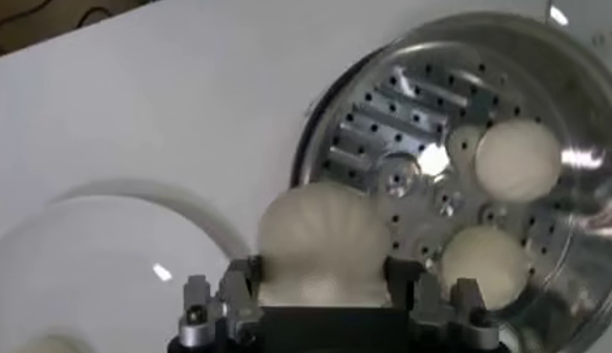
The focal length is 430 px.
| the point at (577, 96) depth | 0.384 m |
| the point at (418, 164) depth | 0.397 m |
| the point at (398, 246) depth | 0.399 m |
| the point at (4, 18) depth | 1.158 m |
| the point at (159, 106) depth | 0.496 m |
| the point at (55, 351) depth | 0.477 m |
